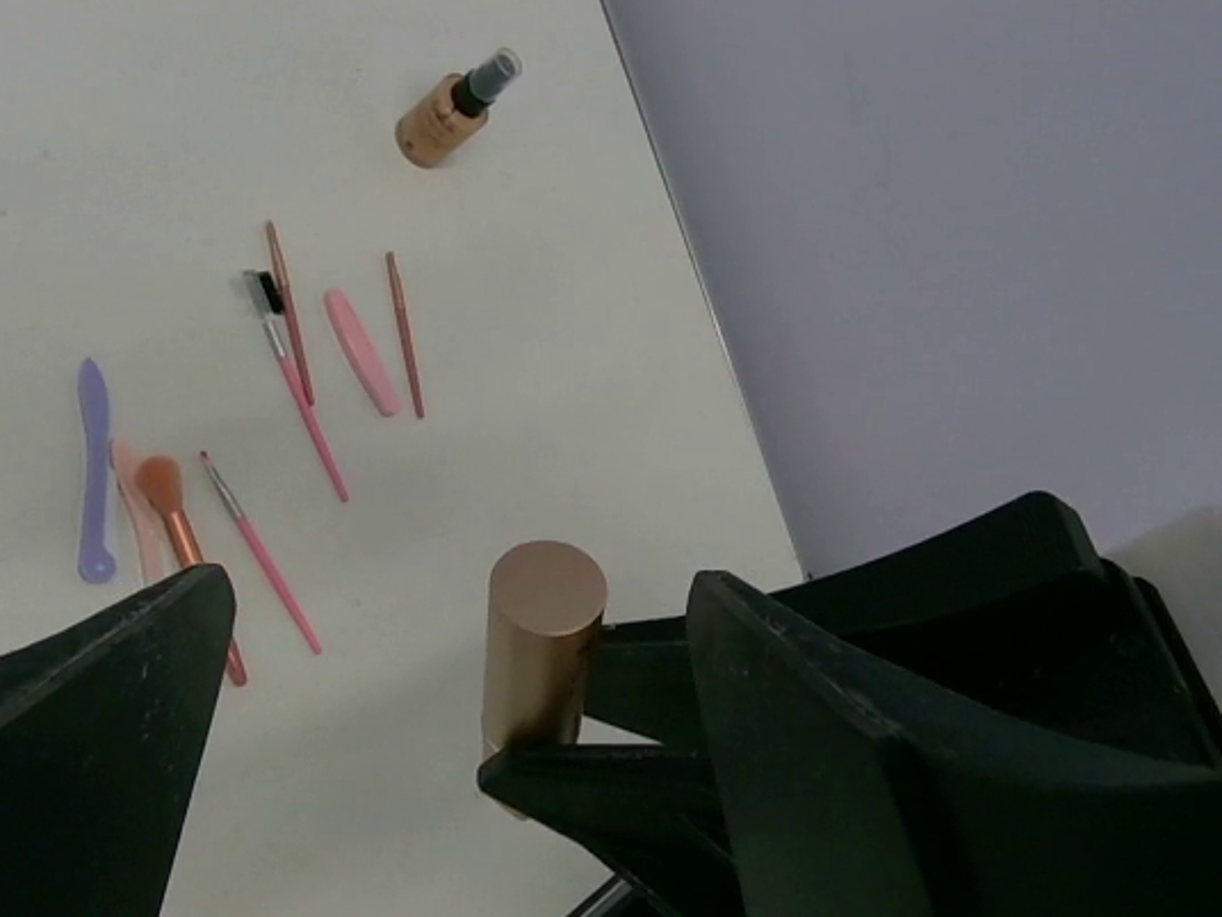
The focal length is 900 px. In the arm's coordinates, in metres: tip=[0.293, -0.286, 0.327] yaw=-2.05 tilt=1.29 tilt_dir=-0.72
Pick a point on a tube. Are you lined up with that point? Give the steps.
Tube: pixel (543, 635)
Spot straight below the gripper: (25, 699)
Error right in the image ≈ 0.011 m
Error up in the image ≈ -0.008 m, ignoring height (the point only appears above the landing spot because of the viewpoint)
Image right, in the arm's axes = (cos(yaw), sin(yaw)) = (cos(-2.05), sin(-2.05)) = (-0.461, -0.887)
Image up, in the arm's axes = (-sin(yaw), cos(yaw)) = (0.887, -0.461)
Move = error right × image right + error up × image up = 0.011 × (-0.461, -0.887) + (-0.008) × (0.887, -0.461) = (-0.012, -0.006) m
New position = tip + move = (0.293, -0.286) + (-0.012, -0.006) = (0.281, -0.292) m
Distance to move = √((-0.012)² + (-0.006)²) = 0.013 m
Lined up (within 0.02 m)? 0.013 < 0.02, so yes
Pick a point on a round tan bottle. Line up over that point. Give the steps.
Round tan bottle: pixel (452, 117)
Spot straight below the gripper: (25, 699)
Error right in the image ≈ 0.166 m
Error up in the image ≈ 0.343 m
Image right, in the arm's axes = (cos(yaw), sin(yaw)) = (cos(-2.05), sin(-2.05)) = (-0.461, -0.887)
Image up, in the arm's axes = (-sin(yaw), cos(yaw)) = (0.887, -0.461)
Move = error right × image right + error up × image up = 0.166 × (-0.461, -0.887) + 0.343 × (0.887, -0.461) = (0.228, -0.305) m
New position = tip + move = (0.293, -0.286) + (0.228, -0.305) = (0.521, -0.591) m
Distance to move = √(0.228² + (-0.305)²) = 0.381 m
Lined up before the move (within 0.02 m)? 0.381 ≥ 0.02, so no
